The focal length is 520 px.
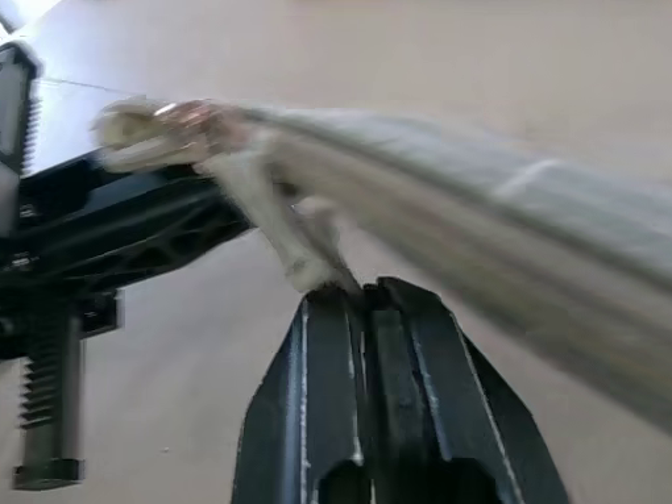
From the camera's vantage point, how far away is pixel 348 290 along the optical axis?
89 mm

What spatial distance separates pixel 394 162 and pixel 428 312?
0.027 meters

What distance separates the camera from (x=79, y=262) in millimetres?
129

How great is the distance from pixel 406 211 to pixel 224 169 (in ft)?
0.119

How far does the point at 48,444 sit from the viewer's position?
0.401 ft

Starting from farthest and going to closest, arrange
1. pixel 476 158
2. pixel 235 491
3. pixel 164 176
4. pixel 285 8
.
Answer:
pixel 285 8, pixel 164 176, pixel 476 158, pixel 235 491

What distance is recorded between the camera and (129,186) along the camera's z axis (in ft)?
0.414

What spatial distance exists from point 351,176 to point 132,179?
0.212 ft

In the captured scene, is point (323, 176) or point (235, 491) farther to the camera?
point (323, 176)

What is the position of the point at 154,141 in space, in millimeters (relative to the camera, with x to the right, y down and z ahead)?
(-38, -23, 106)

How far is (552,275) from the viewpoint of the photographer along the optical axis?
7.6 centimetres

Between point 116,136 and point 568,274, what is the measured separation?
89mm

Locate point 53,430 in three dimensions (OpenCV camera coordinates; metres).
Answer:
(-0.070, 0.044, 0.124)

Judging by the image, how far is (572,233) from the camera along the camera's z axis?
7.5 cm

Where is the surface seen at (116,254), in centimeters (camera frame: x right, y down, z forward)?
(-5.7, 0.1, 13.1)

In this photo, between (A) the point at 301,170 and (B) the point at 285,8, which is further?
(B) the point at 285,8

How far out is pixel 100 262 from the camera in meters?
0.132

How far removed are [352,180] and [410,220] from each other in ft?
0.041

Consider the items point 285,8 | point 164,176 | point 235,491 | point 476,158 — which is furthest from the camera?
point 285,8

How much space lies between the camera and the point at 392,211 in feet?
0.293

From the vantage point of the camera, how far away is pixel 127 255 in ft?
0.437

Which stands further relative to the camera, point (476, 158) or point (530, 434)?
point (476, 158)
